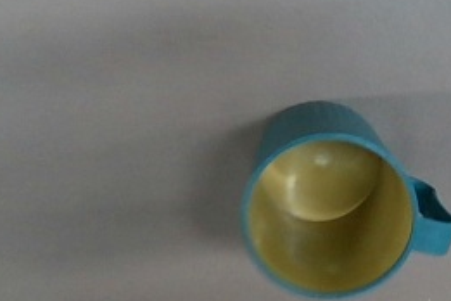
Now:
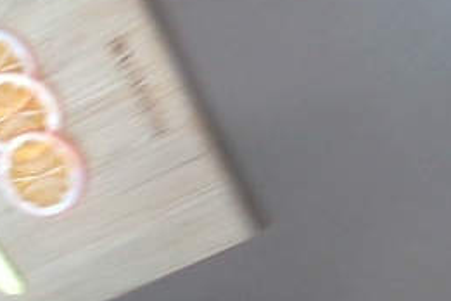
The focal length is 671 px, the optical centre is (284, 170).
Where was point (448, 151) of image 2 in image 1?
out of view
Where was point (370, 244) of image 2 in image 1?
out of view
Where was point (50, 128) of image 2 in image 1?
out of view
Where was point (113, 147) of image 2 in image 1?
out of view
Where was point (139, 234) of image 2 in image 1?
out of view
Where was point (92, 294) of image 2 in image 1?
out of view
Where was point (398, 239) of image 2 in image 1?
out of view
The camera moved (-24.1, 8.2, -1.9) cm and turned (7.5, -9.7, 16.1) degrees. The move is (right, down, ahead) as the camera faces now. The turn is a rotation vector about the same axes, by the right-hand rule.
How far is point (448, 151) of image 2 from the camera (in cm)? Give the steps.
Same point in image 1: out of view, so can't triangulate
Depth by eye ~ 43.1 cm
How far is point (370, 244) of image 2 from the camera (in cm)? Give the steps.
Same point in image 1: out of view, so can't triangulate
Depth by eye ~ 44.8 cm
